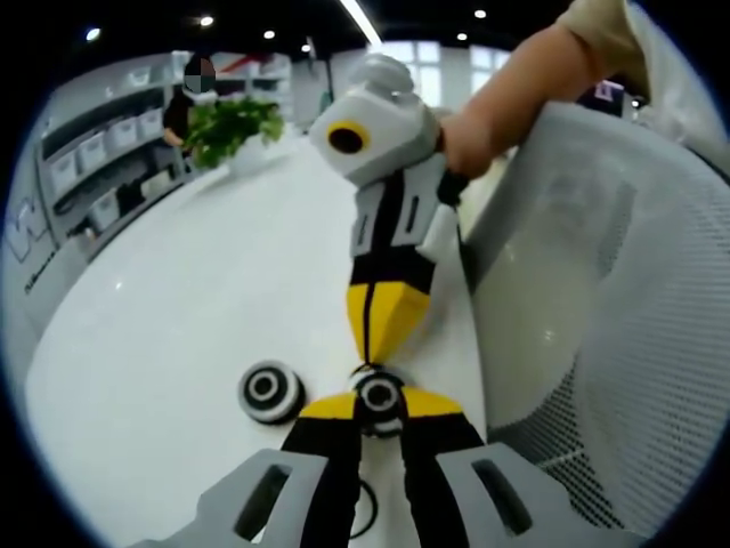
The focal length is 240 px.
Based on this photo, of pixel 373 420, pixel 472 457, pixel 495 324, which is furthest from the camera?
pixel 495 324

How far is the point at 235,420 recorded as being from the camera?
0.13 metres

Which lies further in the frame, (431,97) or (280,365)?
(431,97)

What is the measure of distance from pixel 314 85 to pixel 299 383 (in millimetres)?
4642

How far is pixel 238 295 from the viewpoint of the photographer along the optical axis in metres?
0.22

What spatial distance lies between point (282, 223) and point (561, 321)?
1.181 ft

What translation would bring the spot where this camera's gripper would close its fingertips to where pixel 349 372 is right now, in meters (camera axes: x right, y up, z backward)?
(-0.020, -0.004, -0.040)

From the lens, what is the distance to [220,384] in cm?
14.7

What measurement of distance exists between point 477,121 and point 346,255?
0.19 metres

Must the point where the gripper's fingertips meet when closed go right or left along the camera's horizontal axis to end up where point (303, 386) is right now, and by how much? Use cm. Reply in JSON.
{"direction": "left", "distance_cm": 5.0}

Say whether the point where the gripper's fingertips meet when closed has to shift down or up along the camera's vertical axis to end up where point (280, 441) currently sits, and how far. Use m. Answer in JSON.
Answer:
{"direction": "down", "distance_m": 0.041}

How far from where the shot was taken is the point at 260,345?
0.577ft

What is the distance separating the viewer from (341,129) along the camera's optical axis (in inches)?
5.03

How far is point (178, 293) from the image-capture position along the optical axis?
234mm

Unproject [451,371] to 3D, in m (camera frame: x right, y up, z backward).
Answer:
(0.052, -0.062, -0.150)

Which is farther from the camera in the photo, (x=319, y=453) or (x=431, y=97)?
(x=431, y=97)

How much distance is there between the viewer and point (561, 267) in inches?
5.77

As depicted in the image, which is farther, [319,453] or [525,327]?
[525,327]

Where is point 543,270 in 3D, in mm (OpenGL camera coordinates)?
(140, 8, -165)

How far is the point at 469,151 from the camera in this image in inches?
6.50

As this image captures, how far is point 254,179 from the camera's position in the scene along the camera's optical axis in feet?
1.98

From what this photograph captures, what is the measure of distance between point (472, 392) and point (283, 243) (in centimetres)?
26.5

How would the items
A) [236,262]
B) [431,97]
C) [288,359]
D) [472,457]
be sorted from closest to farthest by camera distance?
[472,457]
[288,359]
[236,262]
[431,97]

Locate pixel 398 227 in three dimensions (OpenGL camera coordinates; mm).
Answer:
(15, 31, -141)

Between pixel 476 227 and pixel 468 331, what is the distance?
13.0 cm

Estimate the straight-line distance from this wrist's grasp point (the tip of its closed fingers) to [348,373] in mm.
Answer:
45
